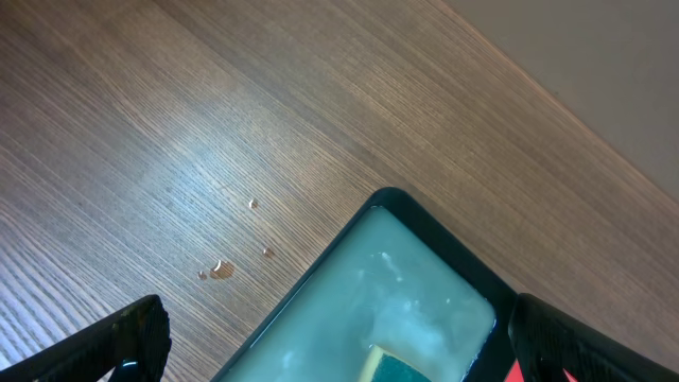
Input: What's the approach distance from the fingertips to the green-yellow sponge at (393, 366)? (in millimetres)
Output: About 116 mm.
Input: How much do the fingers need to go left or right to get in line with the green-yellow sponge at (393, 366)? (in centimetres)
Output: Right by 4.4 cm.
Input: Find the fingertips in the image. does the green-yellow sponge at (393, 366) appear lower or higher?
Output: Lower.
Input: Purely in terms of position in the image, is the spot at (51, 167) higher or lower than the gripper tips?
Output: Higher.
